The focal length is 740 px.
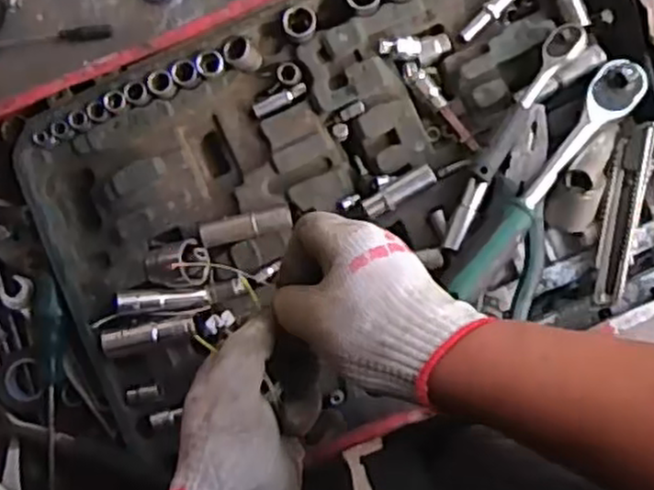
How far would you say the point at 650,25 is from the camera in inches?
23.48

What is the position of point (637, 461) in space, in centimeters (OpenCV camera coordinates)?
(13.9, 9.7, 35.5)

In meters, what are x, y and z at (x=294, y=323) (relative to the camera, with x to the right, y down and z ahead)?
(-0.021, 0.048, 0.462)

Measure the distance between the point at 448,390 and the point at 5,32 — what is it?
127.7cm

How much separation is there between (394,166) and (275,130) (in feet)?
0.355

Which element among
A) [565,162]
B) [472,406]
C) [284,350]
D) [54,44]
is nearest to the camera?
[472,406]

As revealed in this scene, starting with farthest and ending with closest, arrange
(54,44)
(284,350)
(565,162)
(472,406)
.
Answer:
(54,44), (565,162), (284,350), (472,406)

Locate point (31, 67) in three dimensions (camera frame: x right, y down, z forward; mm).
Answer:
(-584, -351, 1399)

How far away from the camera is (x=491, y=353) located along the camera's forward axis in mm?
396

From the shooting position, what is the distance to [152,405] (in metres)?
0.634

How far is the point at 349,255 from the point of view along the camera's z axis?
44.7cm

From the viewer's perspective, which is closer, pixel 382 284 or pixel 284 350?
pixel 382 284

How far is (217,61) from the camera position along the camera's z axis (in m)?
0.634

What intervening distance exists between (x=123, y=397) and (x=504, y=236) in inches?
13.45

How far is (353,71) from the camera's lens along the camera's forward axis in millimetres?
630

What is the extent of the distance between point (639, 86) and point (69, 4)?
1.135m

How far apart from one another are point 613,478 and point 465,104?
1.158 feet

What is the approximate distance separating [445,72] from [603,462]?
36.7 centimetres

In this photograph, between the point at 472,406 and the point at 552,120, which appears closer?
the point at 472,406

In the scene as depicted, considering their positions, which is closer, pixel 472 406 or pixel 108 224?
pixel 472 406

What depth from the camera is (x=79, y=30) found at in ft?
4.431

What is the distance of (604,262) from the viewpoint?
24.12 inches

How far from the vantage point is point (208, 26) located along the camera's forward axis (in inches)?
23.74
